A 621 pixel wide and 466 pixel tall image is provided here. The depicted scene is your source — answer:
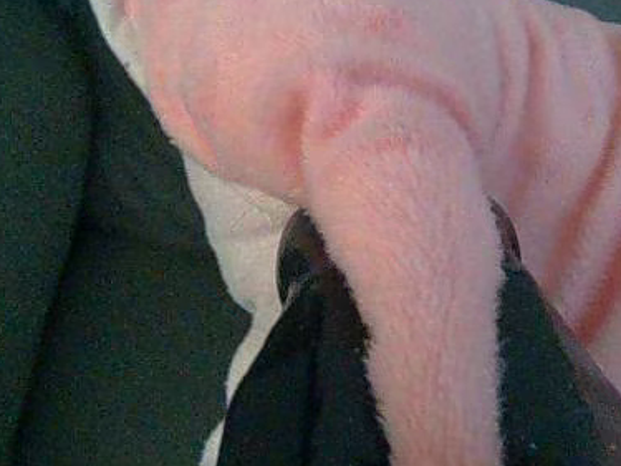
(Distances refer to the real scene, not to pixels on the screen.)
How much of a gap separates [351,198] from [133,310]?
16.74 inches

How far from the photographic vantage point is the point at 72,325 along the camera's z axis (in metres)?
0.455

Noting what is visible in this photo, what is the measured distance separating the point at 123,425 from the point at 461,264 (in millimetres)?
386

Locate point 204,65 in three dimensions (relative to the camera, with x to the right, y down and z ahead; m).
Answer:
(-0.015, -0.024, 0.097)

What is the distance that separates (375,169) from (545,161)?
0.208ft

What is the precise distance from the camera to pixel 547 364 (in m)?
0.060

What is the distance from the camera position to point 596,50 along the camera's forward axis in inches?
5.22

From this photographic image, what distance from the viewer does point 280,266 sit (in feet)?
0.259

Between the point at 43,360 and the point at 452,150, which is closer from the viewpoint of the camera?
the point at 452,150

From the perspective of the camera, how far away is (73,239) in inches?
19.84

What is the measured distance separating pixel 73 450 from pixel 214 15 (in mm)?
358

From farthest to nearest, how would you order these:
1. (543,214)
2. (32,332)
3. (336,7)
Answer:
(32,332)
(543,214)
(336,7)

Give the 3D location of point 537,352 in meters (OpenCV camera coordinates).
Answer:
(0.021, 0.011, 0.061)

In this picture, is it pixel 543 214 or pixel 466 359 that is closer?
pixel 466 359

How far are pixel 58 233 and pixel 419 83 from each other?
1.318ft

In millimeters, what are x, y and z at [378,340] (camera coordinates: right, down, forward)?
(6, 10, 62)

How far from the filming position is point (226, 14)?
0.095 meters

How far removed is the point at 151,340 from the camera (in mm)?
456

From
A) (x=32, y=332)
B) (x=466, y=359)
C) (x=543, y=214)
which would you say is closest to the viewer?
(x=466, y=359)

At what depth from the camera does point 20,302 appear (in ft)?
1.278

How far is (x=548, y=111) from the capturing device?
119 mm

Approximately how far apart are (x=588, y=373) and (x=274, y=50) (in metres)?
0.052

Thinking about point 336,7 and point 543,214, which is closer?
point 336,7
